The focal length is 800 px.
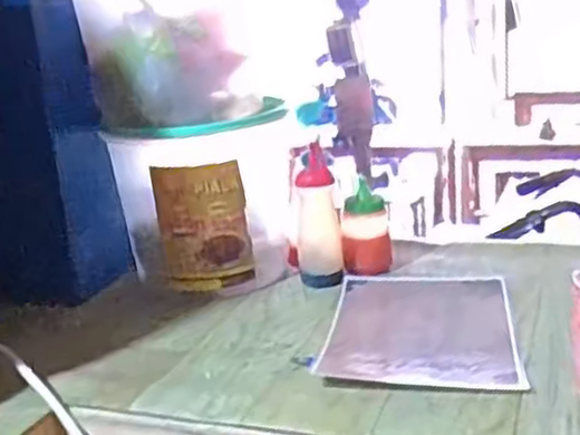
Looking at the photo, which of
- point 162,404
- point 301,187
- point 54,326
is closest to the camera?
point 162,404

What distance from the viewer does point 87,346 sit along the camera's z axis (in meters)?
0.92

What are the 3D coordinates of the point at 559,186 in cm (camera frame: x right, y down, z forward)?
(54.2, -6.2, 158.8)

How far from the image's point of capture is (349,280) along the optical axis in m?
1.05

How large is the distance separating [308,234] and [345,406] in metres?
0.33

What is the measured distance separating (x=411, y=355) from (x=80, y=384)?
35.3cm

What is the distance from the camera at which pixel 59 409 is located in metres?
0.81

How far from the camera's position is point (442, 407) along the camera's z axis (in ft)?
2.46

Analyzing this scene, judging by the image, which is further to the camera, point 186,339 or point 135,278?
point 135,278

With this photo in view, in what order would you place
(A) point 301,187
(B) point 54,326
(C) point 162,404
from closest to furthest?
(C) point 162,404 → (B) point 54,326 → (A) point 301,187

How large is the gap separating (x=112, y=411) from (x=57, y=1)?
51.1 centimetres

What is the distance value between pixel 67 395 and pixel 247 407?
7.69 inches

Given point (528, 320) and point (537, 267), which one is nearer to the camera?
point (528, 320)

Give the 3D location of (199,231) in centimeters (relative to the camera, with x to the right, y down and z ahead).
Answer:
(-11.4, 1.8, 100.7)

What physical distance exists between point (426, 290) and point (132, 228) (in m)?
0.40

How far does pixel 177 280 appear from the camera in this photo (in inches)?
40.51

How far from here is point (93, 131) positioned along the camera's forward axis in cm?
104.2

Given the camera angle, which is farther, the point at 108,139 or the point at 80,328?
the point at 108,139

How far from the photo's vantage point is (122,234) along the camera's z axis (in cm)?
108.0

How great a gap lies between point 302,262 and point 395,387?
30.7cm

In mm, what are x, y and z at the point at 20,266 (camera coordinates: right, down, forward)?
(-335, 60, 1006)

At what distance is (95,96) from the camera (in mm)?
1037

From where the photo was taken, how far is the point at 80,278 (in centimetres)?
103.7
